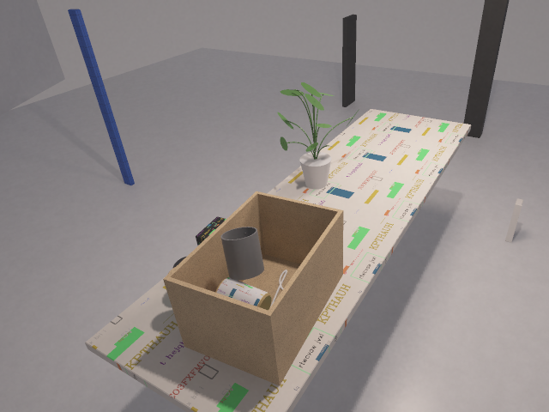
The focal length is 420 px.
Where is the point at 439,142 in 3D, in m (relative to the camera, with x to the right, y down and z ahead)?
(0.742, -0.283, 1.822)

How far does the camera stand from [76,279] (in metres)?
2.331

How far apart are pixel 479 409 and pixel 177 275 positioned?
1272 mm

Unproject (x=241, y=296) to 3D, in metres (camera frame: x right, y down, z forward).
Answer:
(-0.071, 0.197, 0.915)

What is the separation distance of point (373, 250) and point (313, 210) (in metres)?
0.282

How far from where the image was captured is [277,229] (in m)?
1.196

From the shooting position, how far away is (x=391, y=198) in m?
1.479

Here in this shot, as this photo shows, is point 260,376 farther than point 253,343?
Yes

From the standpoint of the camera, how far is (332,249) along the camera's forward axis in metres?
1.041

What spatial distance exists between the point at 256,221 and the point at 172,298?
35.0 cm

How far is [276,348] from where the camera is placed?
0.847 meters

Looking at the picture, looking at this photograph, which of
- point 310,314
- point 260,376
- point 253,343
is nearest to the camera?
point 253,343

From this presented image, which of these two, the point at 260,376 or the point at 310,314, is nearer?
the point at 260,376

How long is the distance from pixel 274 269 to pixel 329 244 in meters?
0.260

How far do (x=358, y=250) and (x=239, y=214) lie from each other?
0.396 m

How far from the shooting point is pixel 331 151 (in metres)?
1.835

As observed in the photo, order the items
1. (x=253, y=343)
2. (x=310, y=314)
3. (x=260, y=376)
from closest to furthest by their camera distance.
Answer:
(x=253, y=343) < (x=260, y=376) < (x=310, y=314)

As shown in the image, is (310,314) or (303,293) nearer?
(303,293)

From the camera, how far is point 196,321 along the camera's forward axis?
3.052ft

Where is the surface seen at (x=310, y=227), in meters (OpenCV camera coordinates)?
(0.097, 0.060, 1.131)

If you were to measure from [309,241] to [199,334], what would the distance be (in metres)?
0.384

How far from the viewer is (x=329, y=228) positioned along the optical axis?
39.24 inches

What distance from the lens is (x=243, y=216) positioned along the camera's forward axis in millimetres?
1119
